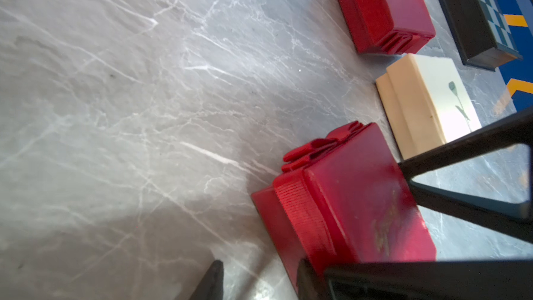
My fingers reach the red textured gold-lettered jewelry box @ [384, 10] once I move 10 cm right, 11 cm up and 14 cm forward.
